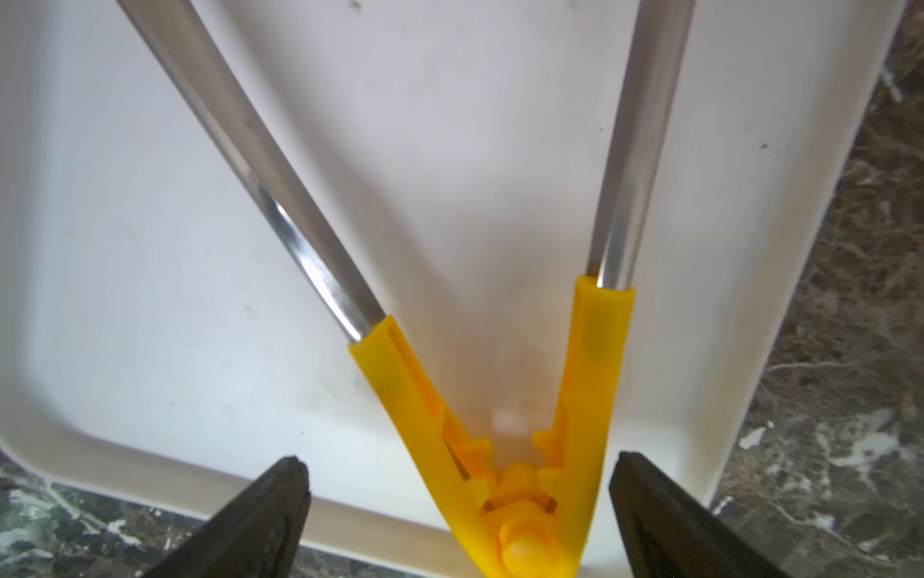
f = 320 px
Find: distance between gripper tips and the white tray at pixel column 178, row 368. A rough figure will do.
0.12 m
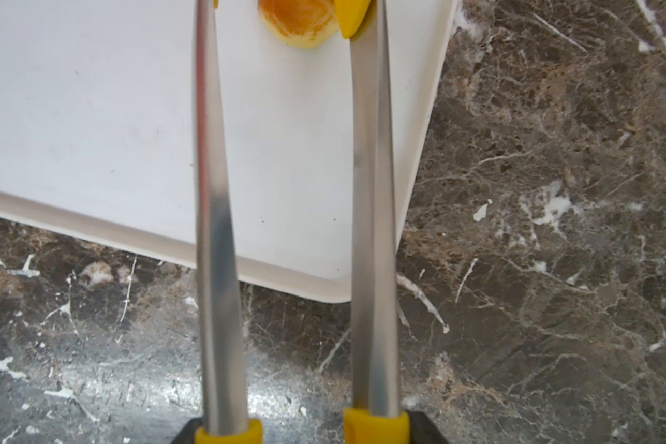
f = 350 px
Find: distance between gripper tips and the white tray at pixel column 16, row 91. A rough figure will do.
0.20 m
